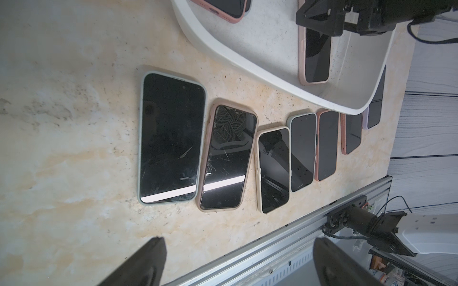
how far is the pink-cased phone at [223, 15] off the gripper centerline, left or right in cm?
1.2 cm left.
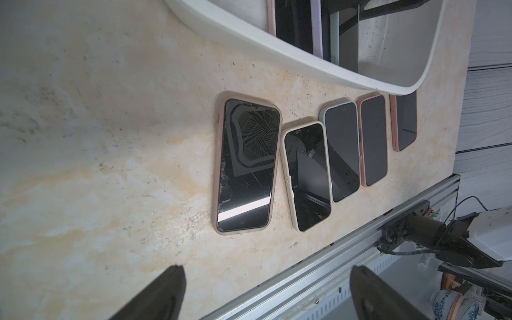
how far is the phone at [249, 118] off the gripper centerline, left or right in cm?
1.3 cm left.
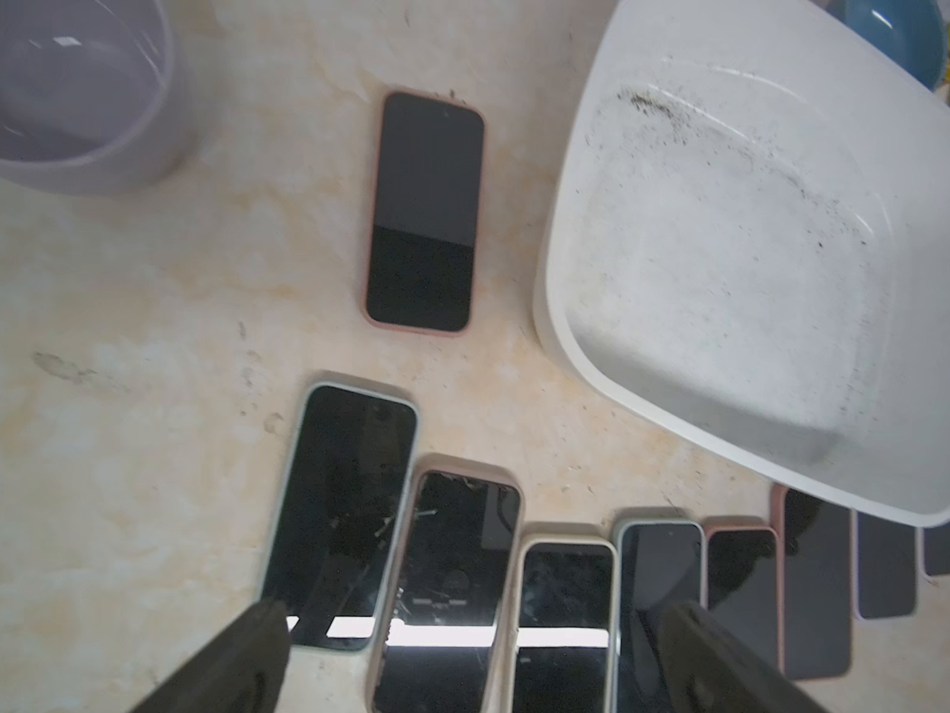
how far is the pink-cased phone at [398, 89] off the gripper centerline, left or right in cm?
4.2 cm left.
